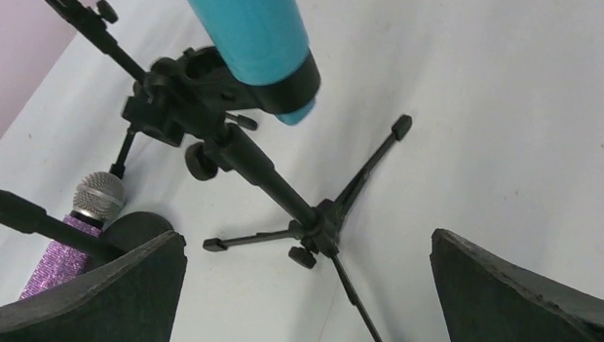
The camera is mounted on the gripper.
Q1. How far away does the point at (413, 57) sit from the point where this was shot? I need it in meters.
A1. Roughly 0.401 meters.

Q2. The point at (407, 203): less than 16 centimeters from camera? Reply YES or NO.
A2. NO.

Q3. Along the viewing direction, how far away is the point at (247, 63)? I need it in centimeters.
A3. About 15.0 centimeters.

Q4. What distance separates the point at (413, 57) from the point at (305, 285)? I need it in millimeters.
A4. 235 millimeters

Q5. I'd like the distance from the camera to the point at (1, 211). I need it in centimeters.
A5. Roughly 31.5 centimeters.

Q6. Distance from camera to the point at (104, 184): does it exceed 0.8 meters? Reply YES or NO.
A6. NO.

